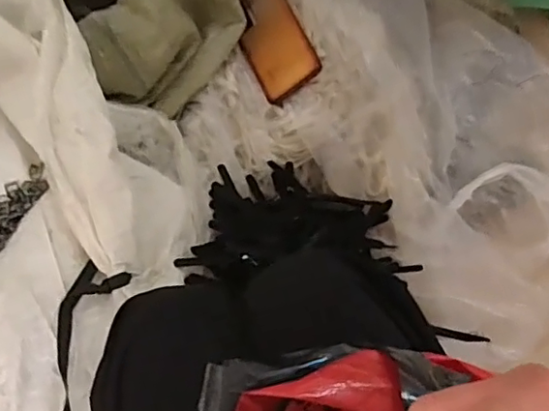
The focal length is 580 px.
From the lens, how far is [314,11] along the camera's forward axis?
0.716 metres

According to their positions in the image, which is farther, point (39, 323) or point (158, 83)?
point (158, 83)

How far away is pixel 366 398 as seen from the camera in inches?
11.29

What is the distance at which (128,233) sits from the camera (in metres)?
0.622

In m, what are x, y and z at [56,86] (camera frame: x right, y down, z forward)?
(-0.221, -0.117, 0.607)

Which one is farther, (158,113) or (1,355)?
(158,113)

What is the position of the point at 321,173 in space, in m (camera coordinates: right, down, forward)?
(0.060, -0.037, 0.750)

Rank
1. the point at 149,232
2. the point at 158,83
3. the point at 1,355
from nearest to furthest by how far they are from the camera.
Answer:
the point at 1,355 < the point at 149,232 < the point at 158,83

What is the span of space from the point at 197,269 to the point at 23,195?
0.218 meters

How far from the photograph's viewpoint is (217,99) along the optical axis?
0.736 meters

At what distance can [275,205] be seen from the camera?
736 mm

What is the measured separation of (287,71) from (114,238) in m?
0.283

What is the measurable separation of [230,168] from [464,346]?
1.153 ft

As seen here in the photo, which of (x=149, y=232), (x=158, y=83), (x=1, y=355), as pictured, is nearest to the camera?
(x=1, y=355)

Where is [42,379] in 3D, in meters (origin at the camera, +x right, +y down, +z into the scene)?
(-0.235, 0.177, 0.569)

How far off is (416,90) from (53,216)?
1.466 feet

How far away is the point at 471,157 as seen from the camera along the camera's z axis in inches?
29.28

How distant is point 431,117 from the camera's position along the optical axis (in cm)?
72.7

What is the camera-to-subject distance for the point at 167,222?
671 mm

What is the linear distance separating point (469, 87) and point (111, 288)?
496 mm

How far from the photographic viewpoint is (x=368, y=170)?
0.722 m

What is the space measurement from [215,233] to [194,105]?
0.529 ft
